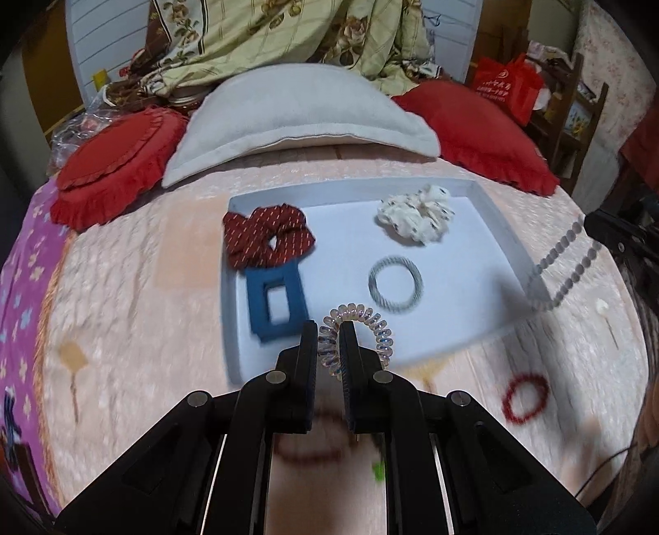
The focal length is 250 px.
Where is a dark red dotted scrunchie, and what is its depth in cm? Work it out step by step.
Position in the image: (268, 238)
Opposite edges: (224, 243), (309, 230)
Span in the image = sqrt((309 - 224)^2 + (243 - 230)^2) = 86 px
Physical span: about 8.4 cm
Distance = focal length * physical span / span in the image = 250 * 8.4 / 86 = 24.4 cm
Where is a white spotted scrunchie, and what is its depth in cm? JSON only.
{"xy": [416, 217], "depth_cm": 24.7}
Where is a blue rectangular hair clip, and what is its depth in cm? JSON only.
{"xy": [279, 303], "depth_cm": 23.0}
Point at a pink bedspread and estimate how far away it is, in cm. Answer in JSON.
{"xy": [144, 328], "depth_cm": 20.6}
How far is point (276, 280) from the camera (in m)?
0.219
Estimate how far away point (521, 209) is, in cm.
33.5
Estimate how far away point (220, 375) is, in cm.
19.1
